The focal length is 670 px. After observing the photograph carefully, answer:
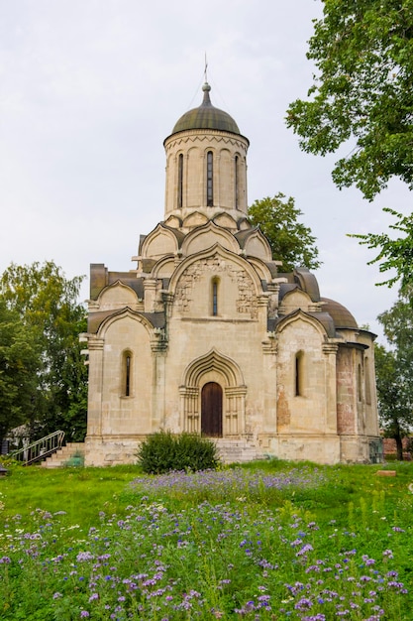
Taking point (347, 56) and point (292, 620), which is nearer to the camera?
point (292, 620)

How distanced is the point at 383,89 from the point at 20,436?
94.4 feet

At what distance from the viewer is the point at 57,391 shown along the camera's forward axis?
35281 mm

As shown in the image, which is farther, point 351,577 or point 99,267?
point 99,267

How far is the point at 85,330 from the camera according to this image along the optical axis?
3731cm

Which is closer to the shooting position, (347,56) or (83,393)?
(347,56)

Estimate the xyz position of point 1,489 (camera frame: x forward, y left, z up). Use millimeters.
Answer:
(16422, 5032, -4388)

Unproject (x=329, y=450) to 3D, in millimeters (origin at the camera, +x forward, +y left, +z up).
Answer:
(23031, -4228, -4824)

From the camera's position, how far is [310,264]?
3381 centimetres

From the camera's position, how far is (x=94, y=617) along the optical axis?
19.5ft

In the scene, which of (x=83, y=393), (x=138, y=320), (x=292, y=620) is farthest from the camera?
(x=83, y=393)

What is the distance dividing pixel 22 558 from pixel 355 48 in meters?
11.9

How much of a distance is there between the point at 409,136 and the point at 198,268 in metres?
12.3

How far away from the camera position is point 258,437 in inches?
906

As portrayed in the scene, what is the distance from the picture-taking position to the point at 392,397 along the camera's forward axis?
130 ft

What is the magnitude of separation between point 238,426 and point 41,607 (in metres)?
17.1

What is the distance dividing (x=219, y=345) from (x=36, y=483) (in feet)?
27.9

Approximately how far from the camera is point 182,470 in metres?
16.8

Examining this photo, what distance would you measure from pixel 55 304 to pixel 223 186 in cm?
1550

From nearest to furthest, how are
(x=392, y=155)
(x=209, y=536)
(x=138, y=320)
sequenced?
(x=209, y=536) → (x=392, y=155) → (x=138, y=320)

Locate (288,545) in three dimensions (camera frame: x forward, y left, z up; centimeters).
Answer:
(675, -83, -236)

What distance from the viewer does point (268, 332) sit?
931 inches

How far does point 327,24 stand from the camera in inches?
591
